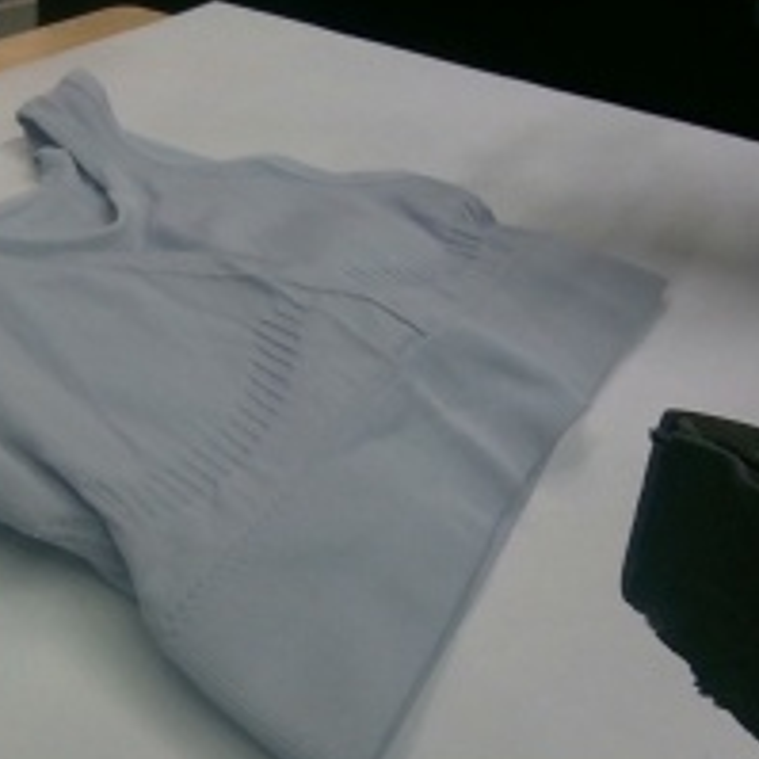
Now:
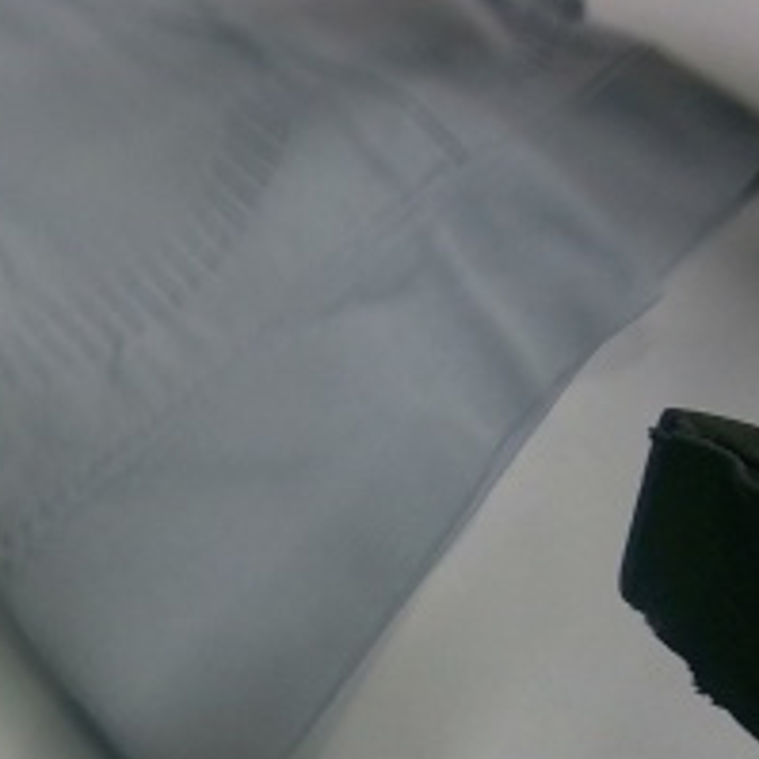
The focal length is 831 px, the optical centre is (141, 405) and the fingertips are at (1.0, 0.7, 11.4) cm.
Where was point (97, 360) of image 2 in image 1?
[204, 496]
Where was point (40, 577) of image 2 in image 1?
[194, 636]
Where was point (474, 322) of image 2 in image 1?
[456, 441]
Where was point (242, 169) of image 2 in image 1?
[273, 363]
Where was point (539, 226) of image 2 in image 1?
[489, 370]
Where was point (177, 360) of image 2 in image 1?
[256, 490]
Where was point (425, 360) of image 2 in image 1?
[426, 471]
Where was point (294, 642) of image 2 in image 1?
[374, 665]
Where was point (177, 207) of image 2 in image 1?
[234, 393]
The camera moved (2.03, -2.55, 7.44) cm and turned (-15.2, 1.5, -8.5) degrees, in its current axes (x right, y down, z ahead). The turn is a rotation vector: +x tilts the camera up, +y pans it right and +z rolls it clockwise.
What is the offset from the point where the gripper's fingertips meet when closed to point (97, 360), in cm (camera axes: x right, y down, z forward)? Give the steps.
Same point in image 1: (204, 496)
Lens distortion: small
Corrected for the turn = (204, 496) rotated by (15.2, -1.5, 8.5) degrees = (185, 282)
Parallax in x = 185 - 97 = 88 px
Pixels from centre = 185 - 141 = 44 px
Depth = (focal length * move right - pixels from centre * move ahead) / parallax = (831 * 2.03 - 44 * 7.44) / 88 = (1686.93 - 327.36) / 88 = 1359.57 / 88 = 15.4 cm
Right of the camera = (x - centre x) * depth / focal length = (97 - 141) * 15.4 / 831 = -0.8 cm
Down from the camera = (y - centre y) * depth / focal length = (360 - 405) * 15.4 / 831 = -0.8 cm
From the fingertips = (right, down, depth) - fingertips = (-0.8, -0.8, 15.4) - (1.0, 0.7, 11.4) = (-1.8, -1.5, 4.0) cm
Is that point where the fingertips would close? no
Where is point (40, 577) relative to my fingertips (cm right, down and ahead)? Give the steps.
Same point in image 1: (194, 636)
Lens distortion: small
Corrected for the turn = (194, 636) rotated by (15.2, -1.5, 8.5) degrees = (153, 414)
Parallax in y = 414 - 577 = -163 px
Pixels from centre = 414 - 405 = 9 px
Depth = (focal length * move down - pixels from centre * move ahead) / parallax = (831 * (-2.55) - 9 * 7.44) / (-163) = (-2119.05 - 66.96) / (-163) = -2186.01 / (-163) = 13.4 cm
Right of the camera = (x - centre x) * depth / focal length = (40 - 141) * 13.4 / 831 = -1.6 cm
Down from the camera = (y - centre y) * depth / focal length = (577 - 405) * 13.4 / 831 = 2.8 cm
From the fingertips = (right, down, depth) - fingertips = (-1.6, 2.8, 13.4) - (1.0, 0.7, 11.4) = (-2.6, 2.1, 2.0) cm
Is that point where the fingertips would close? no
